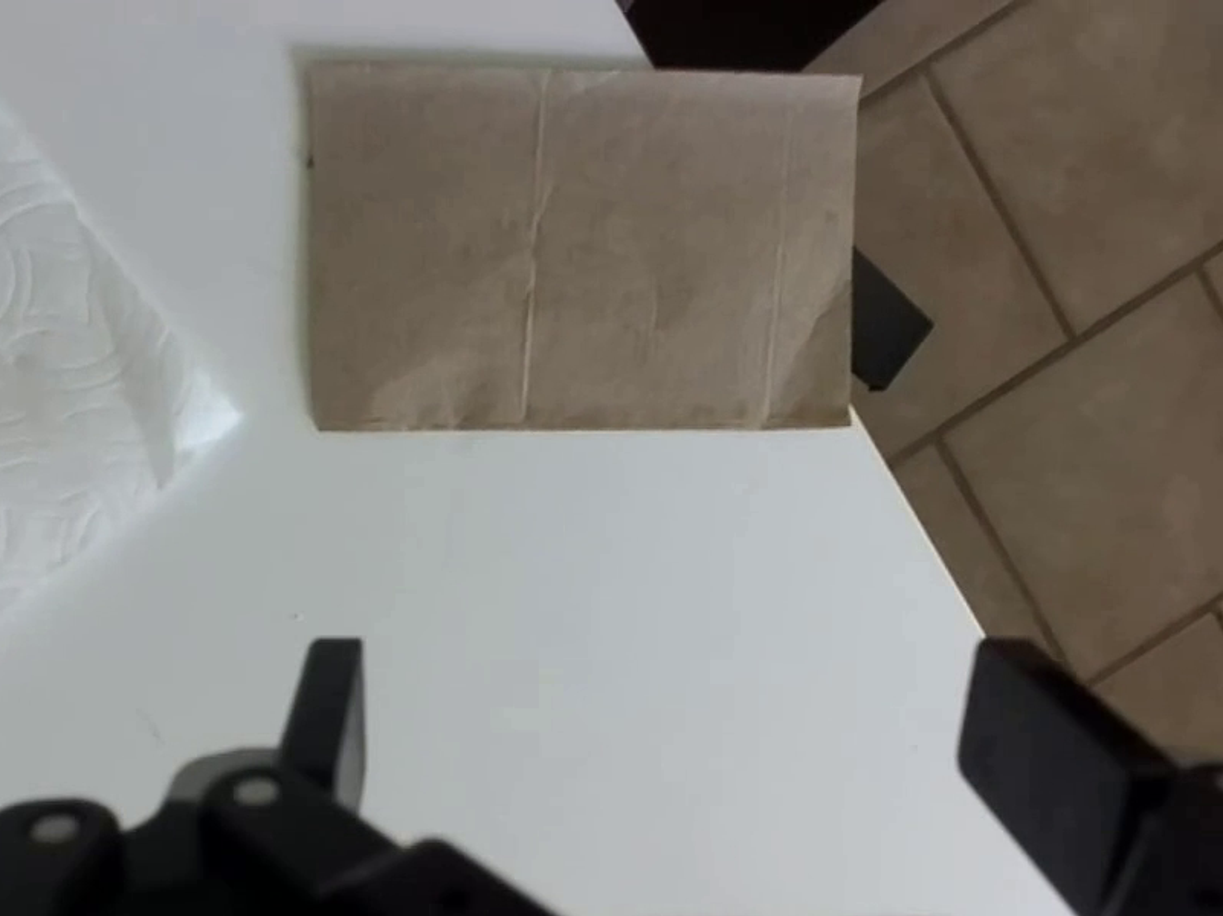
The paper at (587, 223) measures 0.10 meters across.
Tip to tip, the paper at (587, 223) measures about 0.16 meters.
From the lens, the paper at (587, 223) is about 0.33 meters away.
